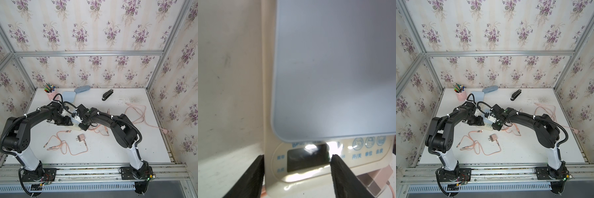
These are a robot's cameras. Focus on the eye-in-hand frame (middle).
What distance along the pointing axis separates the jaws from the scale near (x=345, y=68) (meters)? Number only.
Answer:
0.014
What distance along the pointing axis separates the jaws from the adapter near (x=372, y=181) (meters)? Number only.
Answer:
0.022
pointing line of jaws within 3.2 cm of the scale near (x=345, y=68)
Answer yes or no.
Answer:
no
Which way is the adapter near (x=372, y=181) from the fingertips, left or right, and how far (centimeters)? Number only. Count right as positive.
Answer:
9.6
